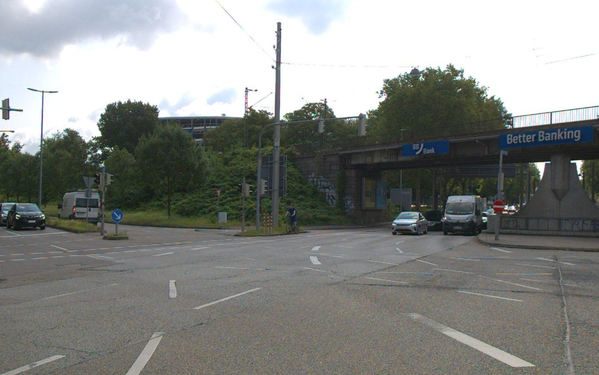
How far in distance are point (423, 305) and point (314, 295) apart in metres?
2.61

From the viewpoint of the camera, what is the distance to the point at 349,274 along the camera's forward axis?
58.0ft

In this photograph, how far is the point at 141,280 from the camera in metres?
16.8

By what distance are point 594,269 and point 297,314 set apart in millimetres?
13755

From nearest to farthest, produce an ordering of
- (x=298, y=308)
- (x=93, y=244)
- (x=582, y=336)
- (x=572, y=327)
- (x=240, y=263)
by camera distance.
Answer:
1. (x=582, y=336)
2. (x=572, y=327)
3. (x=298, y=308)
4. (x=240, y=263)
5. (x=93, y=244)

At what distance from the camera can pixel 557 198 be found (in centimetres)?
3911

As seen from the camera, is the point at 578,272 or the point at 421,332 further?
the point at 578,272

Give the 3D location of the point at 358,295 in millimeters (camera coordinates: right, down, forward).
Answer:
(1183, 2069, 12490)

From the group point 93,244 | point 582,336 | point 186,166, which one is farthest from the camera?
point 186,166

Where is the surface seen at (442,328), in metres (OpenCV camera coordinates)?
(1.96, 1.84, 8.49)

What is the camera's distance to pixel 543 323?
8.82 m

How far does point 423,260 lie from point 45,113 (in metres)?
38.9

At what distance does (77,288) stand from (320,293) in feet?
20.6

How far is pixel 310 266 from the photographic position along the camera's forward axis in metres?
20.8

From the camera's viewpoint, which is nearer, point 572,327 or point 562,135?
point 572,327

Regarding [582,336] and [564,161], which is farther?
[564,161]

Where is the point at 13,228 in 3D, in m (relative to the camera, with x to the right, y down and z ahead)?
(-20.13, 2.73, 43.59)

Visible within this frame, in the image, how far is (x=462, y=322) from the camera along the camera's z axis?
8.97 meters

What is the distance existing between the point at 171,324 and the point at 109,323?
101 centimetres

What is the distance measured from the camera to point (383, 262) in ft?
74.1

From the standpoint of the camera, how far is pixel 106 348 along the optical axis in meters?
7.62

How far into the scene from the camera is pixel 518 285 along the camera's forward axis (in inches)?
564

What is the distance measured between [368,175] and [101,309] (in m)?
55.8
